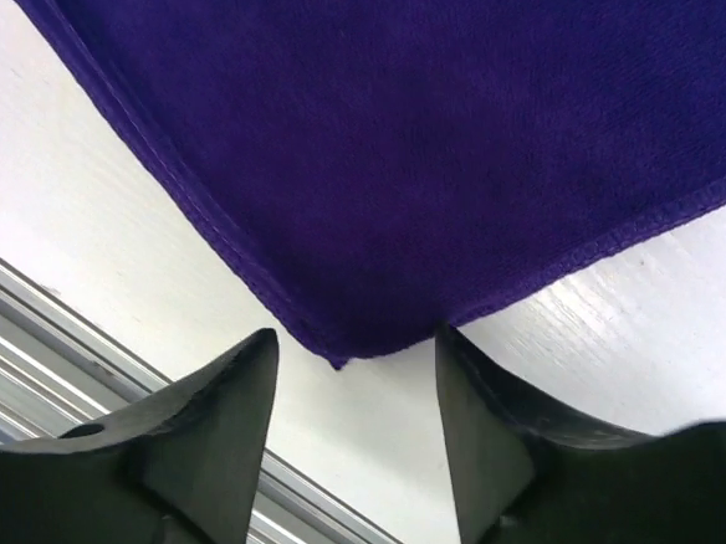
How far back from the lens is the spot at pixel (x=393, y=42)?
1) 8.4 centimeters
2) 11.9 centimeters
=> 2
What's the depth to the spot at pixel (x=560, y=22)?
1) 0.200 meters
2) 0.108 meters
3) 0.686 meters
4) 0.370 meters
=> 2
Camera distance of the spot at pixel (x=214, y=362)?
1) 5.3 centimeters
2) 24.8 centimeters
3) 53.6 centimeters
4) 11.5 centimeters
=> 4
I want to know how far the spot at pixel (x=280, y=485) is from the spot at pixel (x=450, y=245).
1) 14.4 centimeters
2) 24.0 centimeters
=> 1
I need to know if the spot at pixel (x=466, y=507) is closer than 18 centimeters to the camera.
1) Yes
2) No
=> 1
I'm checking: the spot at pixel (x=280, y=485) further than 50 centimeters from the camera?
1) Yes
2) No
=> 2
